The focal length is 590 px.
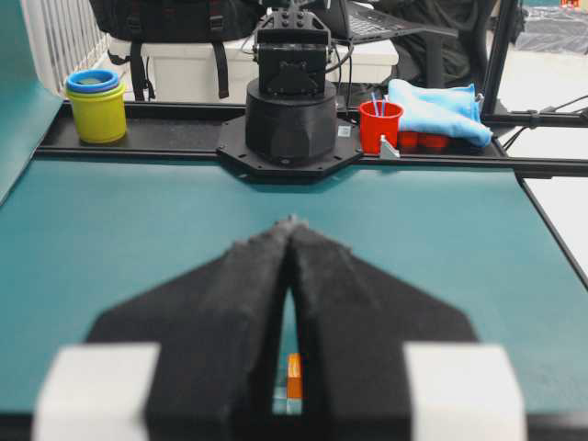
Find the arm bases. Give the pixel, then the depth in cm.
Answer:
(291, 111), 51.6 cm

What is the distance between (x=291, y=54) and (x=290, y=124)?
0.199 feet

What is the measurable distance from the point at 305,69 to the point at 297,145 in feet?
0.224

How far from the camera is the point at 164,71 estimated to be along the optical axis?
1.261 m

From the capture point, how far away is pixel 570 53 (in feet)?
10.589

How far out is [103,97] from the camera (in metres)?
0.586

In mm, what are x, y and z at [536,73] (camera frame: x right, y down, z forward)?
(1175, -665, 2708)

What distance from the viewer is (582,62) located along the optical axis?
293.4 centimetres

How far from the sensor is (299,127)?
52.5 centimetres

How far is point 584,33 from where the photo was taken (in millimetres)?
3208

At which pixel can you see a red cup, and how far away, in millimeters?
[380, 125], 587 millimeters

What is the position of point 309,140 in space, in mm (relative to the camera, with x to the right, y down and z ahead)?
(24, -70, 535)

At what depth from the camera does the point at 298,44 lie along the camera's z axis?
1.662 feet

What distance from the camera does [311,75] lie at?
51.5cm
